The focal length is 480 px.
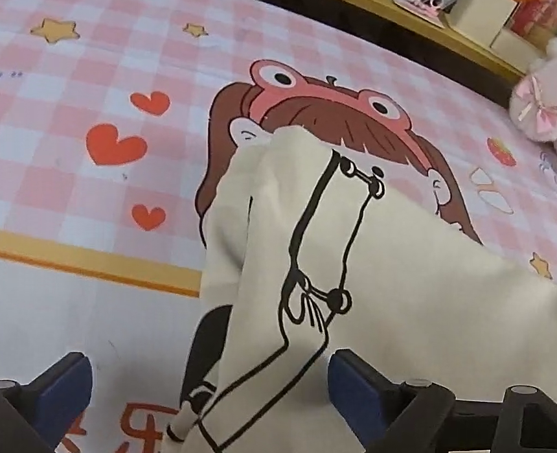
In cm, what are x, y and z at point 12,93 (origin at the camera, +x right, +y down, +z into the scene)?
(-15.1, -7.9, 24.2)

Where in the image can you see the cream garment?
(405, 315)

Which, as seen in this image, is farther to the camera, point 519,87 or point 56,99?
point 519,87

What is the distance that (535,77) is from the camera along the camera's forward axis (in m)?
0.467

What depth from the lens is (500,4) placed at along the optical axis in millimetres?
472

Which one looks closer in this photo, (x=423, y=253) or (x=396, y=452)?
(x=396, y=452)

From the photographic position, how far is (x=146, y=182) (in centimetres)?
23.9

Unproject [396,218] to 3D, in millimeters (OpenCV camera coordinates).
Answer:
(52, -4, 209)

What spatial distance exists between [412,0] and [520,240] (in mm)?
307

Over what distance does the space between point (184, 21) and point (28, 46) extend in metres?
0.131

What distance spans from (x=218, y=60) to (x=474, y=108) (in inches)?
11.25

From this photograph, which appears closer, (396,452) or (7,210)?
(396,452)

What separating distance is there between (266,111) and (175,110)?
0.213 feet

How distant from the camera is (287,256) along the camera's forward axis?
0.177 meters

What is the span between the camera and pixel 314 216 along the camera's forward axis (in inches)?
7.46

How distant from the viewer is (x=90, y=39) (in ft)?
0.986

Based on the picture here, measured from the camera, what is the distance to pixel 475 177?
0.379 metres

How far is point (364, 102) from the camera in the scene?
1.242 ft
